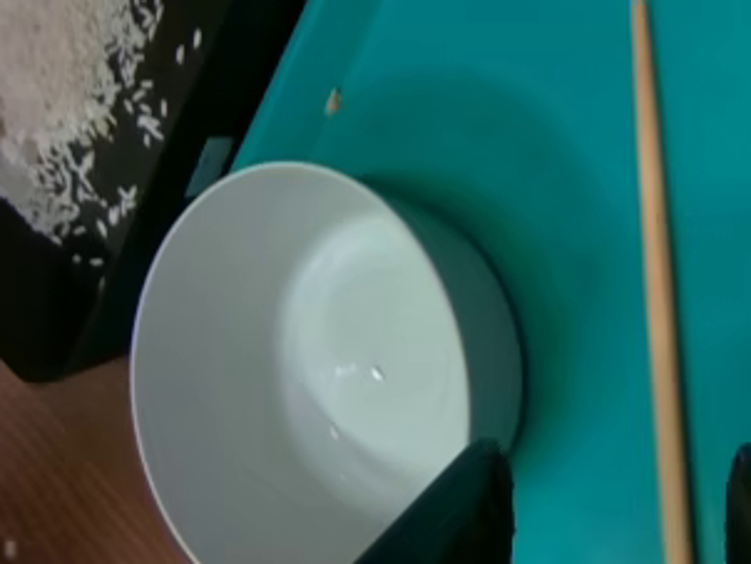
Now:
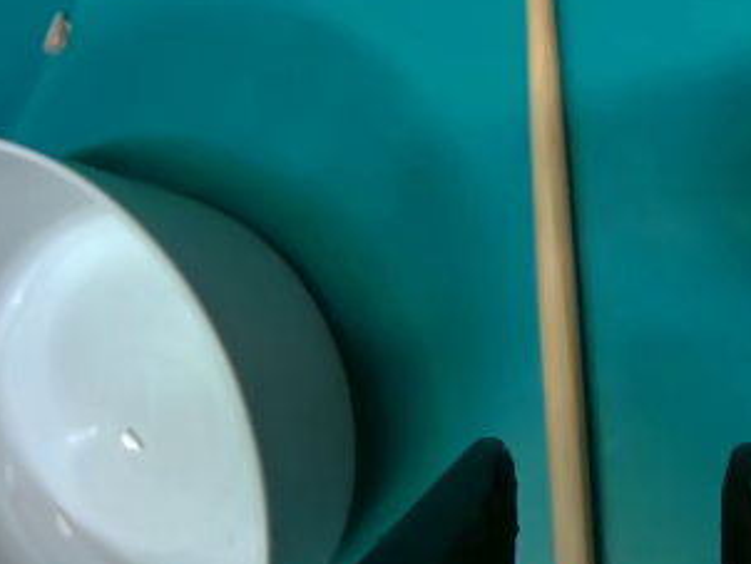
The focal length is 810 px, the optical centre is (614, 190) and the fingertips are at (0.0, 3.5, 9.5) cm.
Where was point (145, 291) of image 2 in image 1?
[395, 271]
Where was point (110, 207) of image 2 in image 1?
[384, 209]
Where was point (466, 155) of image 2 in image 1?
[598, 179]
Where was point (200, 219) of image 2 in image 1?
[427, 223]
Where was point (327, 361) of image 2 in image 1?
[505, 320]
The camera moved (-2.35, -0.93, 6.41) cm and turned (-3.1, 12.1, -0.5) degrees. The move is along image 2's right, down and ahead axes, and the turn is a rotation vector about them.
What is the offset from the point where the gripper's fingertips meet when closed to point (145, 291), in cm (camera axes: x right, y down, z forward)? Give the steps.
Same point in image 1: (395, 271)
Lens distortion: small
Corrected for the turn = (395, 271) rotated by (3.1, -12.1, 0.5) degrees = (198, 229)
Disparity in y = 229 − 291 = -62 px
Pixels from centre = 229 − 190 = 39 px
Depth = (focal length × move down − pixels from centre × move ahead) / disparity = (810 × (-0.93) − 39 × 6.41) / (-62) = (-753.3 − 249.99) / (-62) = -1003.29 / (-62) = 16.2 cm
Right of the camera = (x − centre x) × depth / focal length = (145 − 614) × 16.2 / 810 = -9.4 cm
Down from the camera = (y − centre y) × depth / focal length = (291 − 190) × 16.2 / 810 = 2.0 cm
From the fingertips = (right, down, depth) − fingertips = (-9.4, 2.0, 16.2) − (0.0, 3.5, 9.5) = (-9.4, -1.5, 6.7) cm
Is that point where the fingertips would close? no
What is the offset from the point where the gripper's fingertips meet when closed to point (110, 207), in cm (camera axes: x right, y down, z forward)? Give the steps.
Same point in image 1: (384, 209)
Lens distortion: small
Corrected for the turn = (384, 209) rotated by (3.1, -12.1, 0.5) degrees = (184, 162)
Disparity in x = 184 − 110 = 74 px
Pixels from centre = 184 − 614 = -430 px
Depth = (focal length × move right − pixels from centre × move ahead) / disparity = (810 × (-2.35) − (-430) × 6.41) / 74 = (-1903.5 − (-2756.3)) / 74 = 852.8 / 74 = 11.5 cm
Right of the camera = (x − centre x) × depth / focal length = (110 − 614) × 11.5 / 810 = -7.2 cm
Down from the camera = (y − centre y) × depth / focal length = (207 − 190) × 11.5 / 810 = 0.2 cm
From the fingertips = (right, down, depth) − fingertips = (-7.2, 0.2, 11.5) − (0.0, 3.5, 9.5) = (-7.2, -3.3, 2.0) cm
Is that point where the fingertips would close? no
